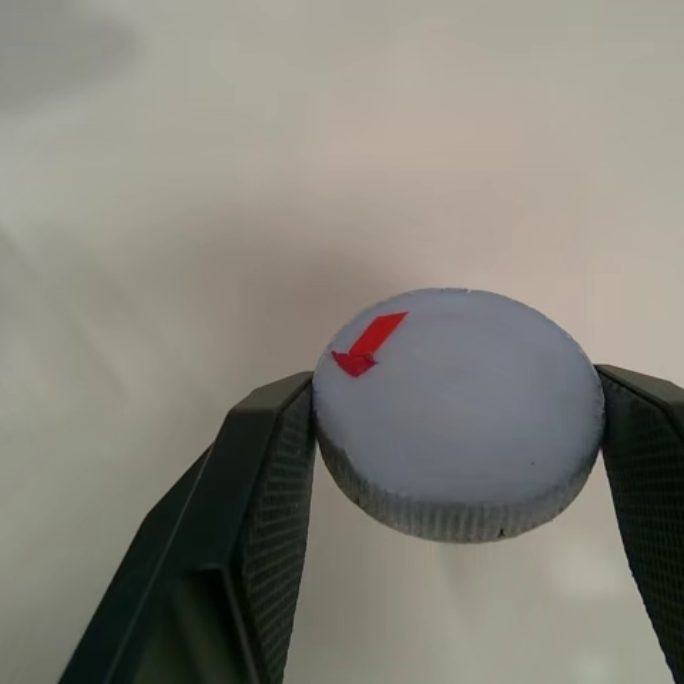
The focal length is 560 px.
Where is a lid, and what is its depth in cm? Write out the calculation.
Position in the image: (460, 409)
Edge pixels: (315, 415), (603, 415)
Span in the image = 603 - 315 = 288 px
Physical span ≈ 4.6 cm
Depth = focal length · physical span / span in the image = 560 · 4.6 / 288 = 8.9 cm
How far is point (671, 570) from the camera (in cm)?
7.0
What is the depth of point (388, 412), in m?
0.086
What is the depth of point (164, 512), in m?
0.065
